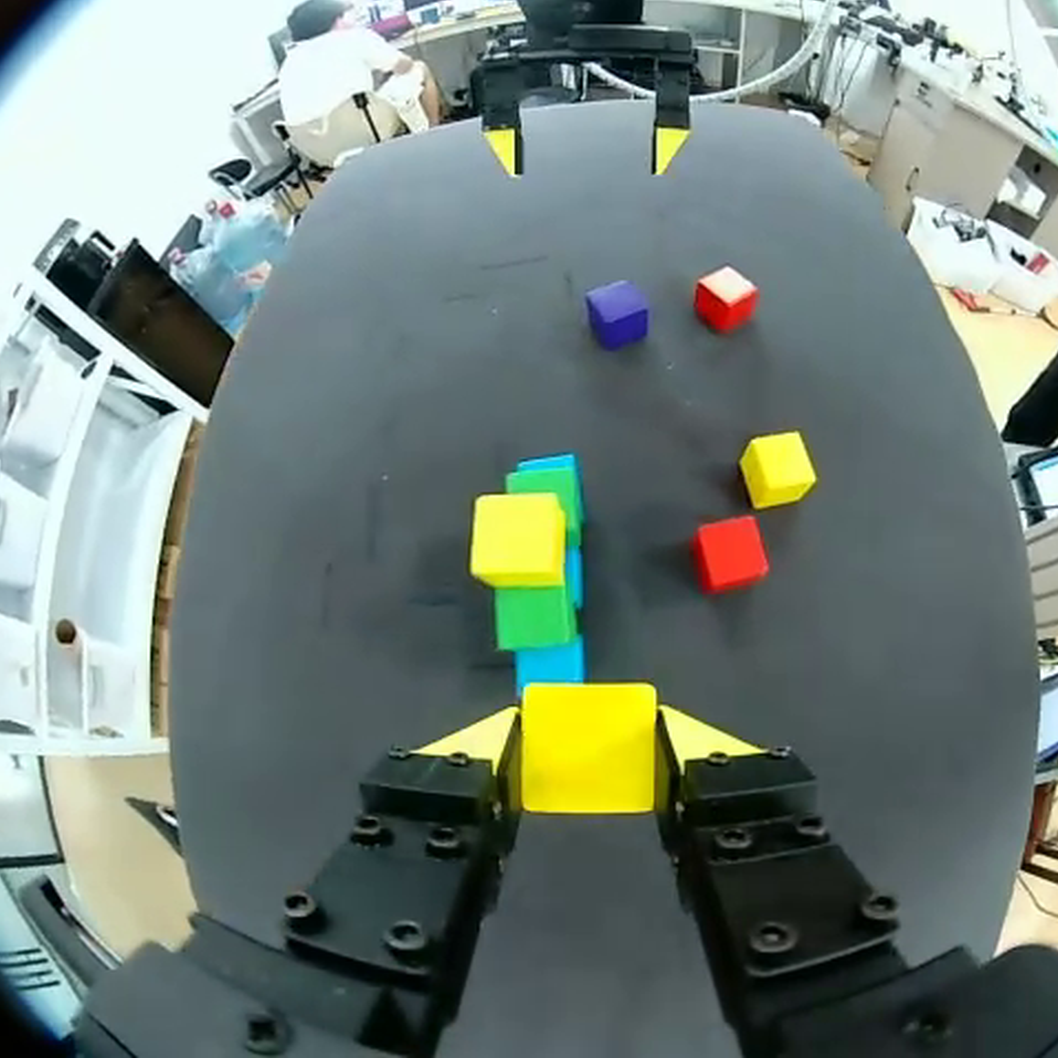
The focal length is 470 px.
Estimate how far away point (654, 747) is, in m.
0.10
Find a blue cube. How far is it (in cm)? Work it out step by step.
Pixel: (548, 661)
Endpoints: (517, 674), (584, 659)
Span in pixels = sqrt((584 - 517)^2 + (674 - 659)^2) = 69 px
Actual span: about 3.3 cm
Distance from the camera = focal length * actual span / span in pixels = 470 * 3.3 / 69 = 22.5 cm
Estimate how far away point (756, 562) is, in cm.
22.4
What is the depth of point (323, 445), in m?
0.30
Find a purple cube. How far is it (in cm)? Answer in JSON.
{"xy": [617, 305], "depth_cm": 27.2}
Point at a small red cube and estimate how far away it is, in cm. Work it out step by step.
Pixel: (729, 551)
Endpoints: (723, 522), (737, 587)
Span in pixels = sqrt((737 - 723)^2 + (587 - 522)^2) = 66 px
Actual span: about 3.4 cm
Distance from the camera = focal length * actual span / span in pixels = 470 * 3.4 / 66 = 24.2 cm
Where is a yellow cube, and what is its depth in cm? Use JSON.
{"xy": [588, 732], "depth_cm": 10.1}
